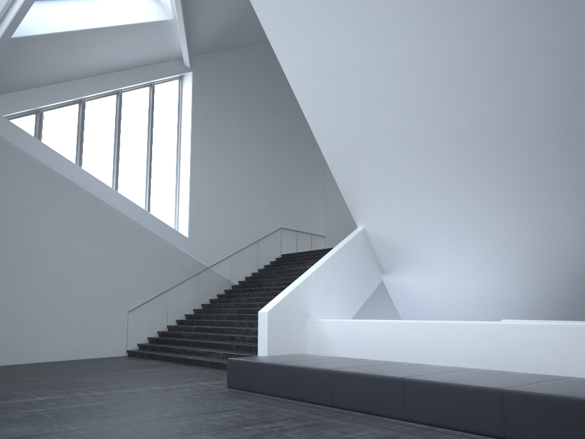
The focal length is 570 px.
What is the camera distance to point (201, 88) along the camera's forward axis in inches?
797

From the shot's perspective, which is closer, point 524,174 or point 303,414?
point 303,414

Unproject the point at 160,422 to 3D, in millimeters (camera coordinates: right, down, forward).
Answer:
(-1528, 2349, 6580)

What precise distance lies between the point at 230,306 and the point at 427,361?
8.72 m

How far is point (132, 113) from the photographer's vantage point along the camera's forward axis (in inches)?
723

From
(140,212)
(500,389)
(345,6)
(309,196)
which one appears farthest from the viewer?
(309,196)

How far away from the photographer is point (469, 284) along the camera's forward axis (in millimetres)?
15219

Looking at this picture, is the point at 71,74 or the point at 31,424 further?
the point at 71,74

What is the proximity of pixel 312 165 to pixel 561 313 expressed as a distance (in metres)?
14.3

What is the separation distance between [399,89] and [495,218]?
3614 mm

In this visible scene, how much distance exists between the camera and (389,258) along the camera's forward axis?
17226 mm

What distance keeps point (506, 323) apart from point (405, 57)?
5.06m

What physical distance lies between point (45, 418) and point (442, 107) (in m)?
8.41

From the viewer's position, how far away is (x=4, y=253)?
13946 millimetres

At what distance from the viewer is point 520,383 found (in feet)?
17.8

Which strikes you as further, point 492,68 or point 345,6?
point 345,6

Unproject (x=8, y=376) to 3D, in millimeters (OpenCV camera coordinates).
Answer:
(-5638, 3119, 11309)

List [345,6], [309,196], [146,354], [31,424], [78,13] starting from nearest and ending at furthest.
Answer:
[31,424]
[345,6]
[78,13]
[146,354]
[309,196]

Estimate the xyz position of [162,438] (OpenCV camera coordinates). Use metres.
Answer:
(-1.32, 2.21, 5.75)

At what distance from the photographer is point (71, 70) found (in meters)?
15.5

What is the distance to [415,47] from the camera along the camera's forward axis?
33.3ft

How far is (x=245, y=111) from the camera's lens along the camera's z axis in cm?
2213

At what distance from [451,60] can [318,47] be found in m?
3.14
